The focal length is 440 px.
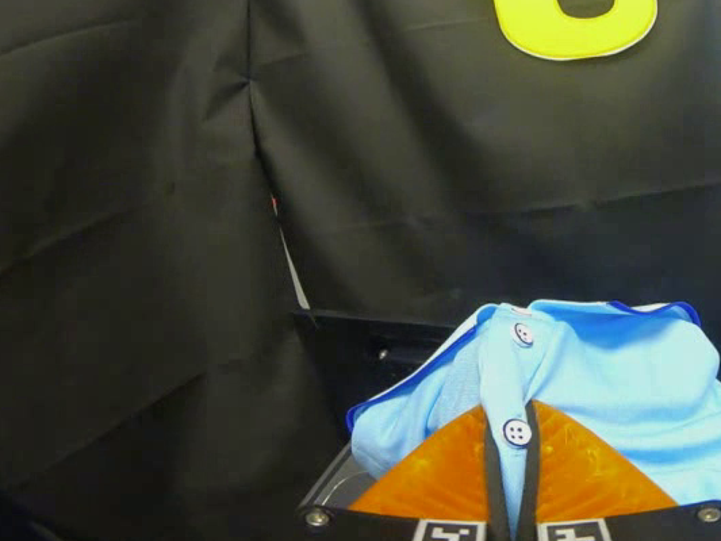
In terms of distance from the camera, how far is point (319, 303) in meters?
0.922

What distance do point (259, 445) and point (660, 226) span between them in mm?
892

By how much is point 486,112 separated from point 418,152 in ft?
0.473

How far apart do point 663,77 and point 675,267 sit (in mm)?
393

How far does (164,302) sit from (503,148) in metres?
0.666

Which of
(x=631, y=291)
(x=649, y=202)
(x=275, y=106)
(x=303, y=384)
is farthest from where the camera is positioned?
(x=303, y=384)

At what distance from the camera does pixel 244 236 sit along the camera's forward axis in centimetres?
79.0

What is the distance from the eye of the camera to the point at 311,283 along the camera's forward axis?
0.904 m

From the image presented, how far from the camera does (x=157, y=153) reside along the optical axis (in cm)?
67.5

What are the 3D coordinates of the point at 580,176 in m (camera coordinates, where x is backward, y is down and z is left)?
(-0.643, -0.179, -0.364)

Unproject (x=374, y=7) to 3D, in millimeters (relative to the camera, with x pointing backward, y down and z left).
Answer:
(-656, -530, 19)

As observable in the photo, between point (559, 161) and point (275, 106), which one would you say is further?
point (275, 106)

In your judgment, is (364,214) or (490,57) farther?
(364,214)

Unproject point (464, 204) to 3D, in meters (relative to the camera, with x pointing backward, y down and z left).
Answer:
(-0.752, -0.134, -0.184)

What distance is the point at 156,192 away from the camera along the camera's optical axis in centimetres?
68.0

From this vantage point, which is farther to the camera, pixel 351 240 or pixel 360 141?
pixel 351 240

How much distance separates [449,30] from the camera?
2.069ft

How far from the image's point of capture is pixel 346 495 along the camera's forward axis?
0.425 m

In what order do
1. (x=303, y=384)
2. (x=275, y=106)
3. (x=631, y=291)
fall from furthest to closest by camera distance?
(x=303, y=384), (x=275, y=106), (x=631, y=291)

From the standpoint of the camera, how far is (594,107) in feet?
1.921

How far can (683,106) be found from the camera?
50.7cm

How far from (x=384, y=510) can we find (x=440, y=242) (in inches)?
29.02

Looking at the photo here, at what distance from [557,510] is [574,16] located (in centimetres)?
76.4
